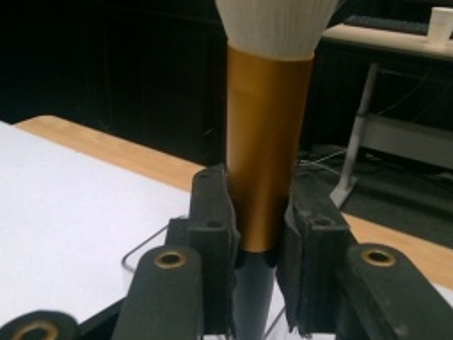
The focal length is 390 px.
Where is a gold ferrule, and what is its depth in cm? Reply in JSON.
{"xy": [267, 86], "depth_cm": 7.0}
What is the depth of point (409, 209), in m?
1.708
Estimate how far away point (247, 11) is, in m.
0.062
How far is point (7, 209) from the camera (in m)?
0.417
